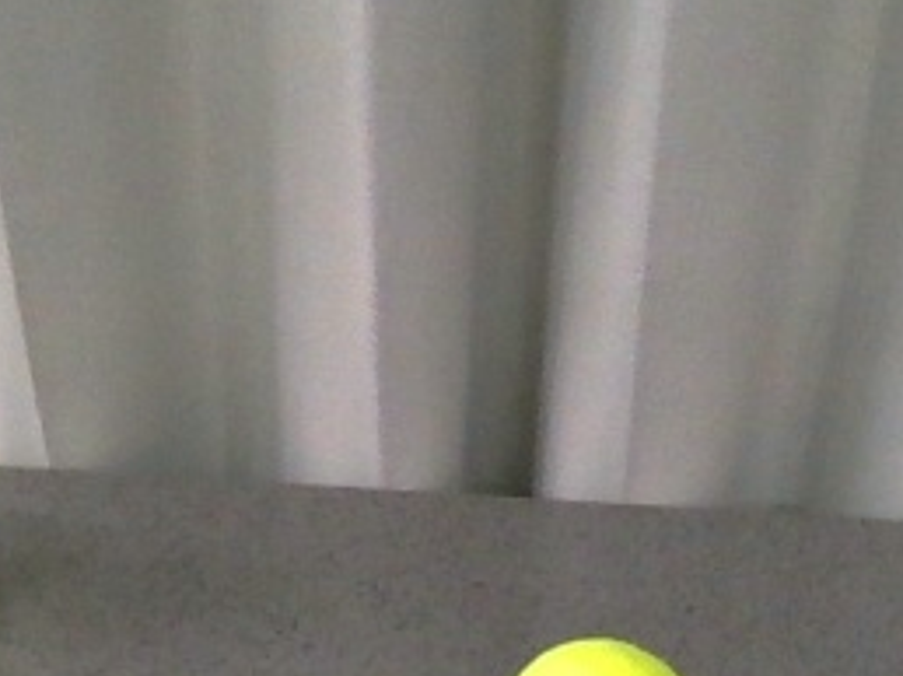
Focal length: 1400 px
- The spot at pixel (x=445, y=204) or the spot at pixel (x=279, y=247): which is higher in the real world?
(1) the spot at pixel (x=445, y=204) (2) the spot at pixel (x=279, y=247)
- 1
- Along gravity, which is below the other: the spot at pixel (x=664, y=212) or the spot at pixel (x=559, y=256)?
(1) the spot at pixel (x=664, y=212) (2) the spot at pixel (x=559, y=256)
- 2
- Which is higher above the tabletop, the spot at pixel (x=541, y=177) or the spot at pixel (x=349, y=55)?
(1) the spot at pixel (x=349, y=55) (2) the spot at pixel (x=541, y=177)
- 1
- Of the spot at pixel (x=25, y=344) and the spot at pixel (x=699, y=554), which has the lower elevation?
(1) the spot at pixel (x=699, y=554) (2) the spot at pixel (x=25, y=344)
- 1
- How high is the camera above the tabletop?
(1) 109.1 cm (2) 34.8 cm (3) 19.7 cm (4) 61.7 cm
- 2
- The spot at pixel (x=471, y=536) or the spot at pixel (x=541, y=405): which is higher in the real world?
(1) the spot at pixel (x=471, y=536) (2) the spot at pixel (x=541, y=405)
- 2
